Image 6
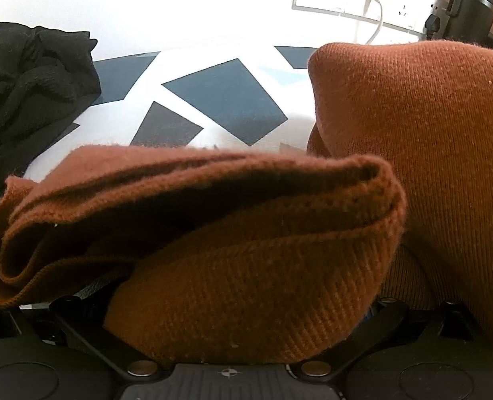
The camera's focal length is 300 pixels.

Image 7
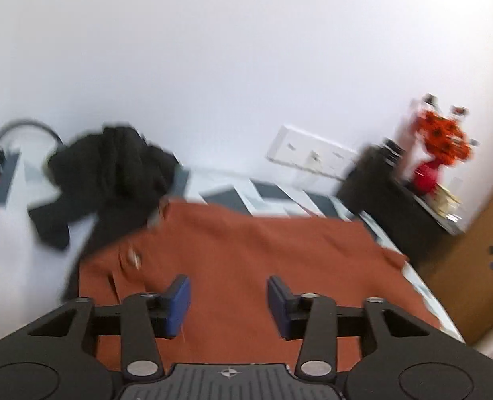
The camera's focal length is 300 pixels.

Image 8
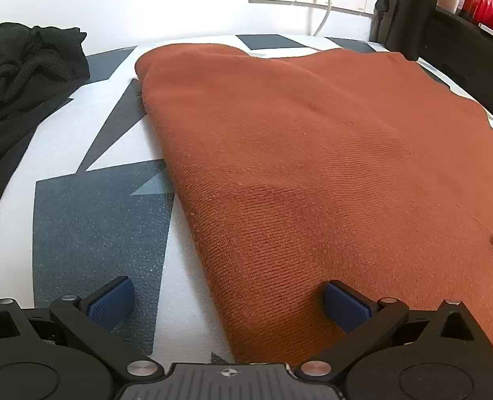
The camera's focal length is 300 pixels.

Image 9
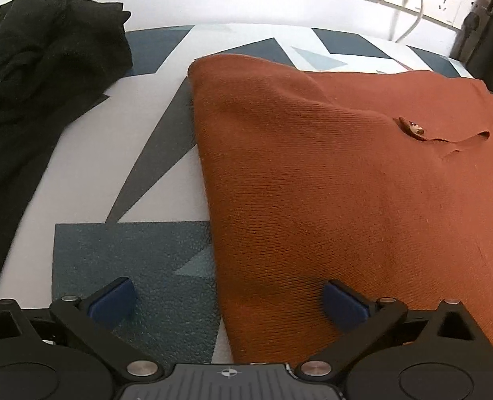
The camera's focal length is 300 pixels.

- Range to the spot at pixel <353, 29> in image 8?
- 530 millimetres
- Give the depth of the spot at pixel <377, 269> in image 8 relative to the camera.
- 155 millimetres
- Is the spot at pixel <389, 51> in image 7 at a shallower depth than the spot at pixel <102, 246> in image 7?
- no
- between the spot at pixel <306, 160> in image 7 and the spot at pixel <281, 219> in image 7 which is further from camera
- the spot at pixel <306, 160> in image 7
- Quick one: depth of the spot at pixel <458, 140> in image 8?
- 307 millimetres
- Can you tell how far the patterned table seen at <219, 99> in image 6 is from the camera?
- 281 millimetres
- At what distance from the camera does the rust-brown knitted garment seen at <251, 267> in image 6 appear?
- 56 millimetres
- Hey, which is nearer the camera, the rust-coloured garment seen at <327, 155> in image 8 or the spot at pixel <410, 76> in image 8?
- the rust-coloured garment seen at <327, 155> in image 8
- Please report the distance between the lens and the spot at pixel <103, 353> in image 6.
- 58 millimetres
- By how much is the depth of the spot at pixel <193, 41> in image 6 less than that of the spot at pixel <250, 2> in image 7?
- 122 millimetres
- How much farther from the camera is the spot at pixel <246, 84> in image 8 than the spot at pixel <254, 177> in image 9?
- 68 millimetres
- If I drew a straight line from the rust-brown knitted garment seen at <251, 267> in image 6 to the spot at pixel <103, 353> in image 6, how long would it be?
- 43 millimetres
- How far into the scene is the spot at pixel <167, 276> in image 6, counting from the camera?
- 64 millimetres
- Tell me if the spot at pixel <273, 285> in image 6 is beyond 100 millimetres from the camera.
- no
